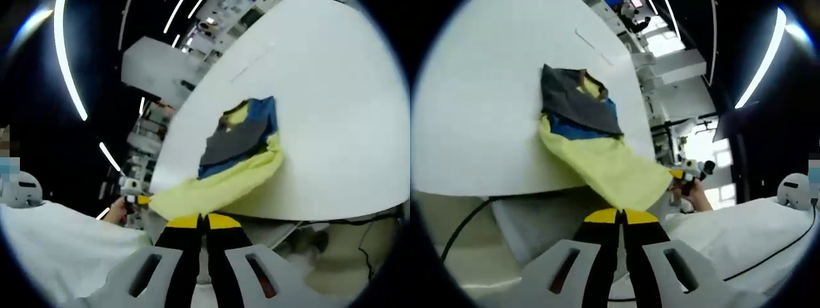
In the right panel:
Check: the point at x=539, y=210 nearer than 3 inches to camera?
No
please estimate depth for the point at x=550, y=92
A rough figure will do.
9 inches
How far away does the point at x=639, y=225 sit from the point where this was shot? A rough figure will do.
3 inches
Which of the point at x=658, y=56 or the point at x=503, y=140 is the shorter distance from the camera?
The point at x=503, y=140
Distance of the point at x=653, y=63 from the lens? A rough figure will do.
86 inches
Looking at this photo, what's the depth of the point at x=735, y=166? A rough figure will do.
139 inches
Tell me the distance between the point at x=639, y=225 and the point at x=735, y=166. A rough figure will do.
211 inches
